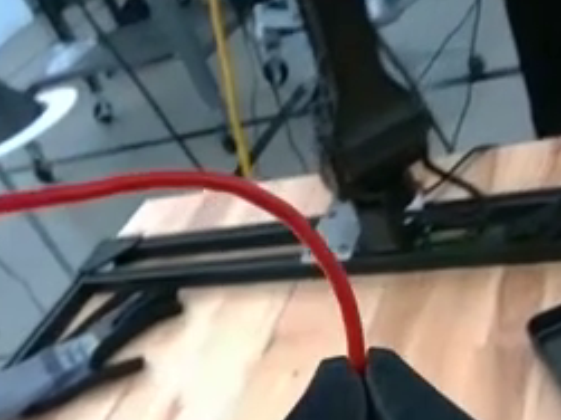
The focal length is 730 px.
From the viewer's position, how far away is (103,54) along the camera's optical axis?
360.7 centimetres

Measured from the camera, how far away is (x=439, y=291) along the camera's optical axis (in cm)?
58.1

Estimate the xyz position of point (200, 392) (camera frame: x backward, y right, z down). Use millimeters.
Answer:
(-598, -67, 153)

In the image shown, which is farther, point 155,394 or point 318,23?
point 155,394

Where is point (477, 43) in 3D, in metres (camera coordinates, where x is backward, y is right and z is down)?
(-2.805, 0.755, -0.634)

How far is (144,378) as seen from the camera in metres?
0.646

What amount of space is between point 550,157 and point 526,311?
20.7cm

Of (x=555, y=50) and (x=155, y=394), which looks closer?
(x=155, y=394)

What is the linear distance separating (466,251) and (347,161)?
0.123 m

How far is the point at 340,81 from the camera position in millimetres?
527

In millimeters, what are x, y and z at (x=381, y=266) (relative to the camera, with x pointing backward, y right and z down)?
(-627, 88, 50)

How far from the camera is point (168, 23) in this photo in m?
2.955

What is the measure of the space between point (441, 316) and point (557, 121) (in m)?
0.525

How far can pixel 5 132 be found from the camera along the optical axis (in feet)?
6.501

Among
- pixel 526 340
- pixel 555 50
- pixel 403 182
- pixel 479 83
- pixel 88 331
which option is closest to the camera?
pixel 526 340

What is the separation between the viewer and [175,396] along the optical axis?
60.9cm

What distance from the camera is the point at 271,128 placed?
3.074 meters

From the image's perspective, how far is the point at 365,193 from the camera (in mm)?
606

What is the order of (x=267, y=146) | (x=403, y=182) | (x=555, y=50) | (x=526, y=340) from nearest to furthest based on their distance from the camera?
(x=526, y=340) → (x=403, y=182) → (x=555, y=50) → (x=267, y=146)

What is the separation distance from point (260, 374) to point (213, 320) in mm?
108

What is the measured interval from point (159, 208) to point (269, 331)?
34.6cm

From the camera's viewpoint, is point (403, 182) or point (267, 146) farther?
point (267, 146)
